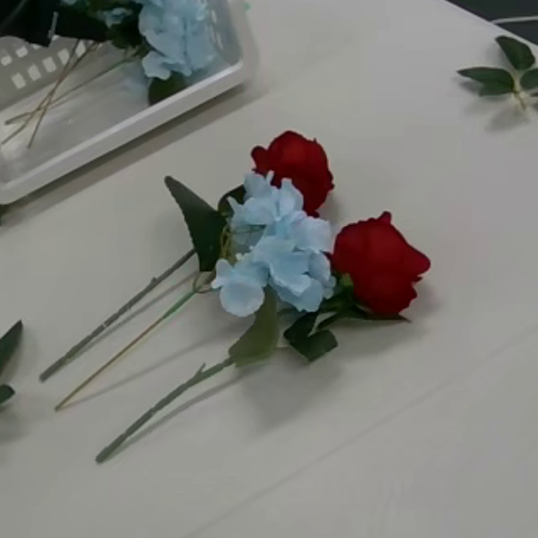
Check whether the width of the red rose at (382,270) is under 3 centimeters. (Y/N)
N

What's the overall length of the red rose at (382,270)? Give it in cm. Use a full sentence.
The true length of the red rose at (382,270), not its pixel size, is 7.9 centimeters.

